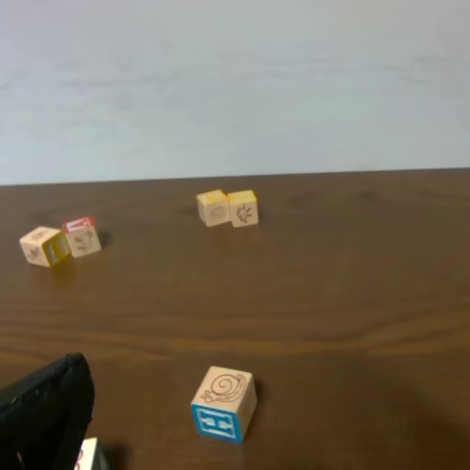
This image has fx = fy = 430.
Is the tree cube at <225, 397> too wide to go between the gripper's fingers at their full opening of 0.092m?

nope

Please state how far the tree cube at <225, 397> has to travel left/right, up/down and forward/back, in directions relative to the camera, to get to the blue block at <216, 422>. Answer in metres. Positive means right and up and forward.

-0.006, -0.015, +0.000

